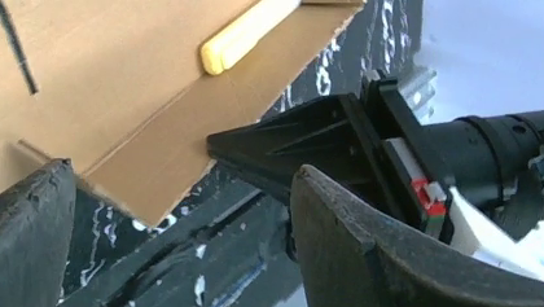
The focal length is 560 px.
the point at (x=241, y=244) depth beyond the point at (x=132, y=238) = 4.9 inches
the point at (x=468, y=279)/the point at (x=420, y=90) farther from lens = the point at (x=420, y=90)
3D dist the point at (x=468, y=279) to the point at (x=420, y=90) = 29.6 inches
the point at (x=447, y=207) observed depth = 9.9 inches
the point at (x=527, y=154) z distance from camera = 11.2 inches
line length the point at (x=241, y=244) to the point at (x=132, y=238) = 5.5 inches
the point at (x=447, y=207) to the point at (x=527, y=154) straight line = 2.4 inches
